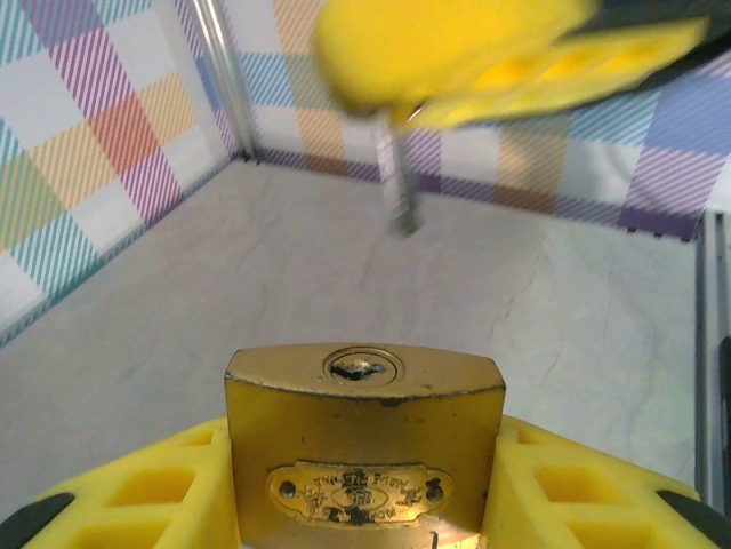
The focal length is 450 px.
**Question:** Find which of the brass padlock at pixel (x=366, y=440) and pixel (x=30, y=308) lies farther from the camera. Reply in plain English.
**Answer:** Pixel (x=30, y=308) is the farther one.

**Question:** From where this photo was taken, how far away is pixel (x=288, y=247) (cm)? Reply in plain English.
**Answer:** Around 61.1 centimeters.

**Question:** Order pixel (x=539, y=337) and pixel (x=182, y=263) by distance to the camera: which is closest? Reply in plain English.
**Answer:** Pixel (x=539, y=337) is nearer the lens.

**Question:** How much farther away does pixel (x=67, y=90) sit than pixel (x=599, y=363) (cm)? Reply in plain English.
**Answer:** That's about 14.1 centimeters.

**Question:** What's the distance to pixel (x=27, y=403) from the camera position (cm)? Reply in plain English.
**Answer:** The camera is 47.2 centimeters from pixel (x=27, y=403).

